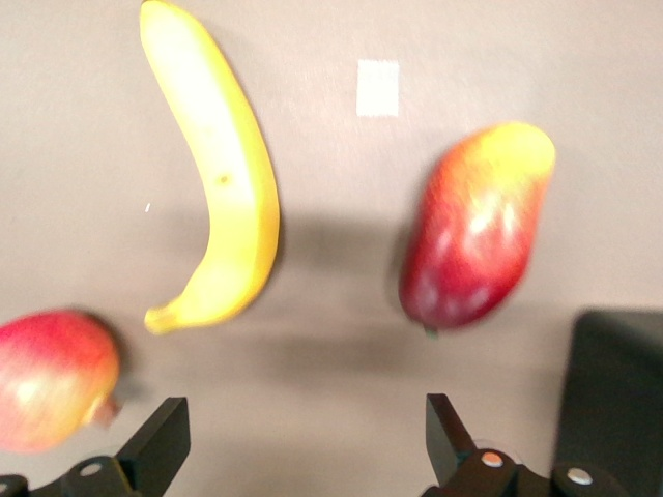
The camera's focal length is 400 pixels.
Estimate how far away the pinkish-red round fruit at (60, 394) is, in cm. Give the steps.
Real size ~ 7.8 cm
Endpoints: (60, 310), (60, 443)
Size in the image = 443 - 310 = 133 px
Depth = focal length * real size / size in the image = 400 * 7.8 / 133 = 23.5 cm
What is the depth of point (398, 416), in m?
0.277
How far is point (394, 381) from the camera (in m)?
0.271
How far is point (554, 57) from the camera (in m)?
0.225
